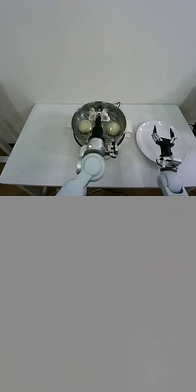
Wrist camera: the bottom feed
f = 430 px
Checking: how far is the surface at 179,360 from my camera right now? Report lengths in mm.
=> 548 mm
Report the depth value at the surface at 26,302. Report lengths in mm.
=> 531 mm
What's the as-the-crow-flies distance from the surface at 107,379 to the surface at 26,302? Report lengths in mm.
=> 138 mm
